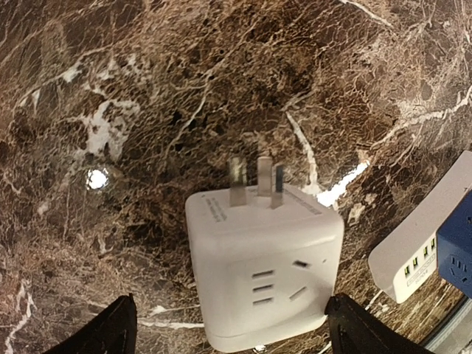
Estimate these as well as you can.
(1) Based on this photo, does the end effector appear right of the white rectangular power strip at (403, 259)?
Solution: no
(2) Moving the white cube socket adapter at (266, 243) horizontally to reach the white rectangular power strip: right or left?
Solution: right
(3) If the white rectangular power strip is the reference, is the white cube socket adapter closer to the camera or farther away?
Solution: closer
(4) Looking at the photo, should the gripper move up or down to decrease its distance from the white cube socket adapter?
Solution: up
